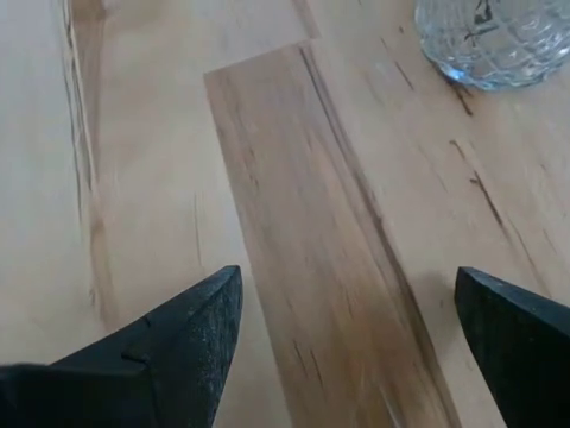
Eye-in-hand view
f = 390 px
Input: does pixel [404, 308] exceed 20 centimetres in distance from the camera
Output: no
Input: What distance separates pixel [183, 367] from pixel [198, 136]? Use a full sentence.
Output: The 3D distance between pixel [183, 367] and pixel [198, 136] comes to 8.6 centimetres.
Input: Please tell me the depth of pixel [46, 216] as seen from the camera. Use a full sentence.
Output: In camera coordinates, pixel [46, 216] has a depth of 13.9 centimetres.
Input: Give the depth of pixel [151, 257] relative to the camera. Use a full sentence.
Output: The estimated depth of pixel [151, 257] from the camera is 12.9 centimetres.
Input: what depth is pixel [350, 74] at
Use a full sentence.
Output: The range from the camera to pixel [350, 74] is 13.1 centimetres.
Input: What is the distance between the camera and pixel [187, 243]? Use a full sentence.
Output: Pixel [187, 243] has a depth from the camera of 12.7 centimetres.
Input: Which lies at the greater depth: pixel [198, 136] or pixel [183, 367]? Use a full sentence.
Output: Of pixel [198, 136] and pixel [183, 367], the camera is farther from pixel [198, 136].
